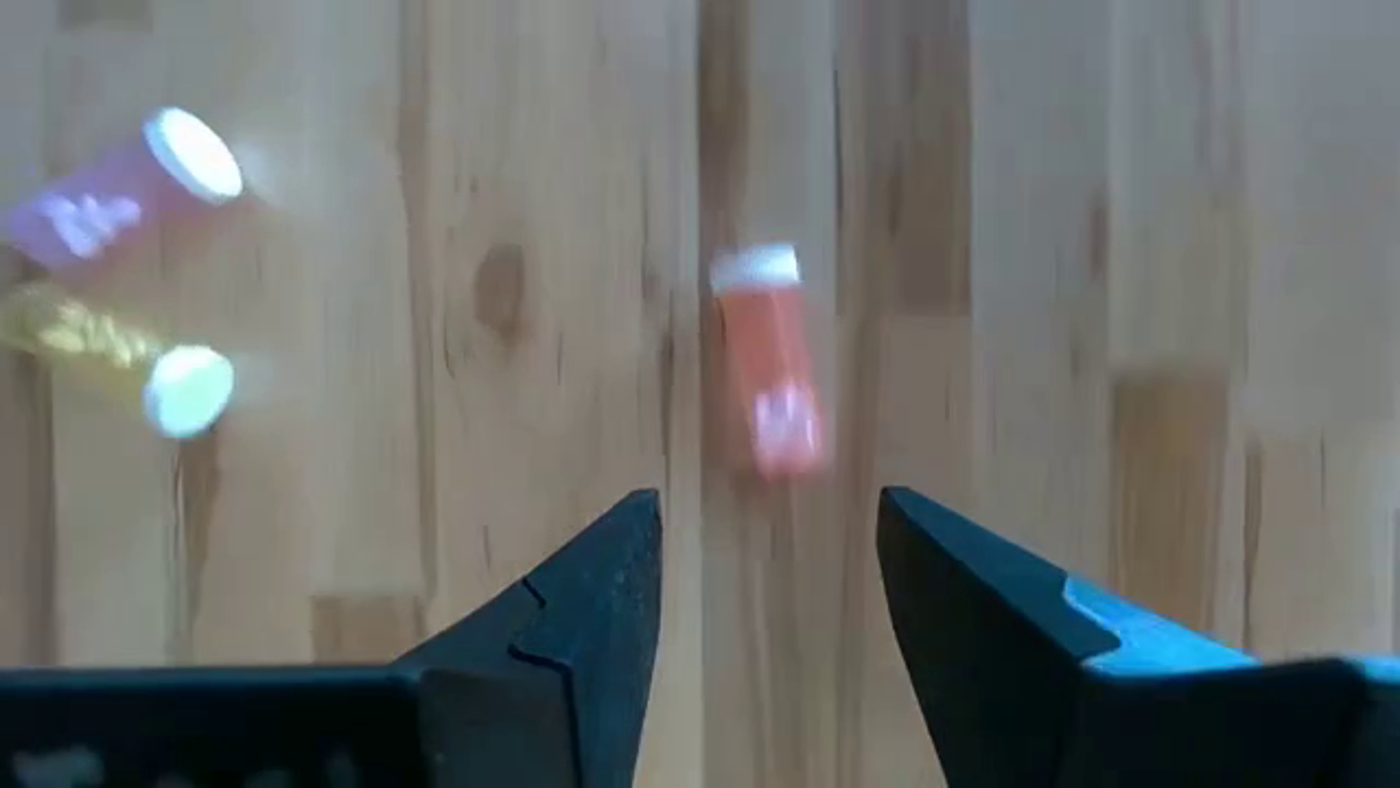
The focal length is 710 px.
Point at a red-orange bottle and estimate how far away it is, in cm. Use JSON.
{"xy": [755, 276], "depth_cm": 22.9}
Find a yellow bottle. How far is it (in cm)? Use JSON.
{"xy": [162, 375], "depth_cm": 21.9}
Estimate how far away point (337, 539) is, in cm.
23.5
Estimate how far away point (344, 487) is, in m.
0.234
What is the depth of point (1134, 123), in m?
0.224
